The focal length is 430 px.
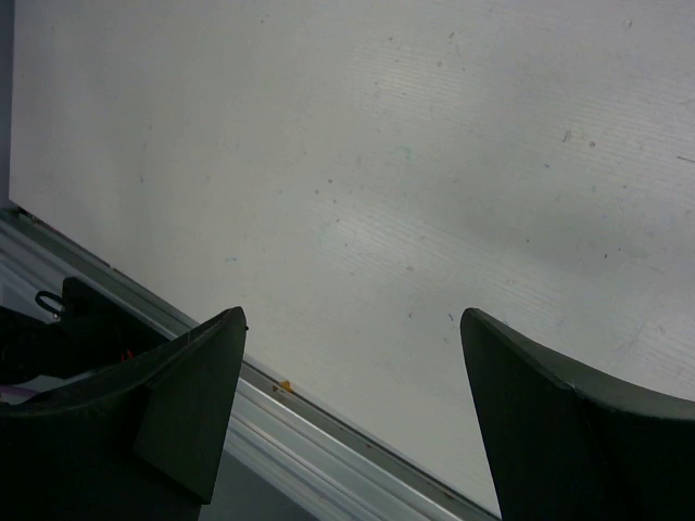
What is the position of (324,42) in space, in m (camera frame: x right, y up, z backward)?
(-0.025, 0.171, -0.324)

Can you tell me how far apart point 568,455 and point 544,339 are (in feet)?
0.742

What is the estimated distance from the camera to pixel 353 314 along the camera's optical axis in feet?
1.150

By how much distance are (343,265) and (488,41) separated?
18.7cm

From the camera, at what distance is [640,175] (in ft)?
0.799

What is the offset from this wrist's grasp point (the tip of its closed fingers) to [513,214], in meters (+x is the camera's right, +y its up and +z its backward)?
(0.104, 0.053, -0.130)

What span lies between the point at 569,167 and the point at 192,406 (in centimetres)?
25.1

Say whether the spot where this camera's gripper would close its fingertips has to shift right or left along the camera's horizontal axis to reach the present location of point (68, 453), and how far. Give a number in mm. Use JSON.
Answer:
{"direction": "left", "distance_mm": 38}

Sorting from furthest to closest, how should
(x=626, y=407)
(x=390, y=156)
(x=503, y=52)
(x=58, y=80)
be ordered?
(x=58, y=80)
(x=390, y=156)
(x=503, y=52)
(x=626, y=407)

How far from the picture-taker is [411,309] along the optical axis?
32.5 centimetres

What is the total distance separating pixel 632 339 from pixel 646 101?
0.139m

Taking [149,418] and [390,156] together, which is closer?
[149,418]

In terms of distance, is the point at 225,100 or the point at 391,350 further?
the point at 225,100

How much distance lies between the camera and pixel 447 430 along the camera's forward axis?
1.074ft

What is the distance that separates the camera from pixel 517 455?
9.9cm

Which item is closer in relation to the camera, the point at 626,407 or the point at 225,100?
the point at 626,407

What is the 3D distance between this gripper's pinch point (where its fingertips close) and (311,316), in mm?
226

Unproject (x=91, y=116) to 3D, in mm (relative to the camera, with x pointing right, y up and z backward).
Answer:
(-295, 168, -471)

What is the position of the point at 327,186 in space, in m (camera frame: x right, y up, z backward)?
(-0.023, 0.065, -0.342)

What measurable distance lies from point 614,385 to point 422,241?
0.233m

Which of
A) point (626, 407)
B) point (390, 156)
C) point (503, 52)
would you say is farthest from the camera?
point (390, 156)

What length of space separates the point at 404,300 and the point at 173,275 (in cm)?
26.0

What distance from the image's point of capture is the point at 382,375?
0.347 metres

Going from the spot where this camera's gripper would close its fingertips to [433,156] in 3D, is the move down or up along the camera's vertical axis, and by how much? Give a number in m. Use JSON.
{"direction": "up", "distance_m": 0.095}

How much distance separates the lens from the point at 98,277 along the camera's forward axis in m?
0.505

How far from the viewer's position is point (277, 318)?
1.279 ft

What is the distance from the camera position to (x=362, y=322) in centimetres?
34.8
